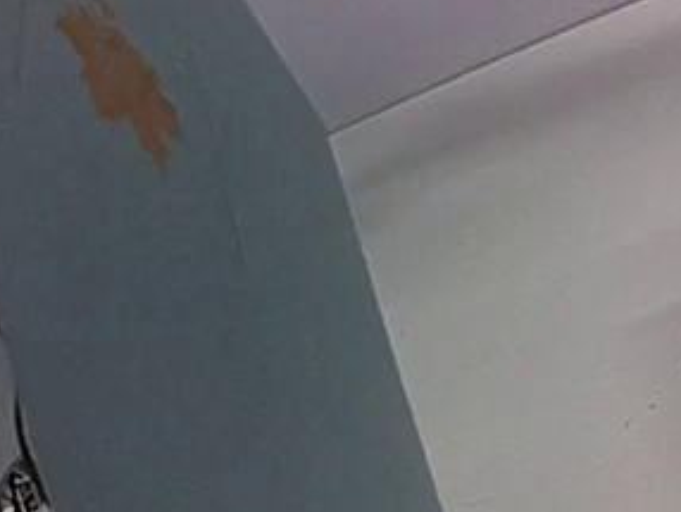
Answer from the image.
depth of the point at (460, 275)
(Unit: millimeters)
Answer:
Around 470 millimeters.
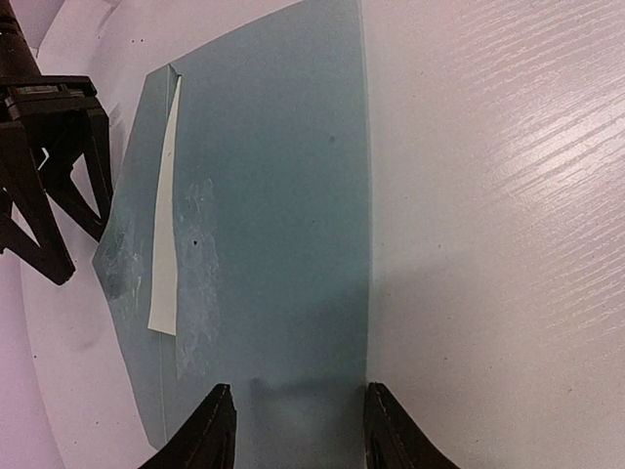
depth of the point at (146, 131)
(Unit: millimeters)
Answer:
Around 165 millimeters.
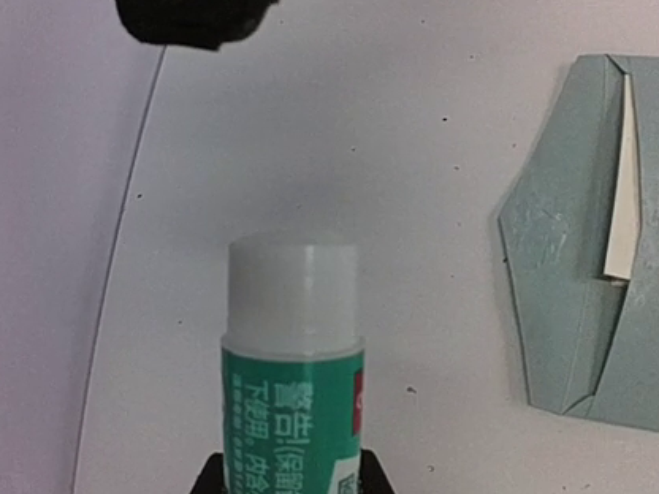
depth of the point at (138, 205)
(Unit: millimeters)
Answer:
Around 523 millimeters.
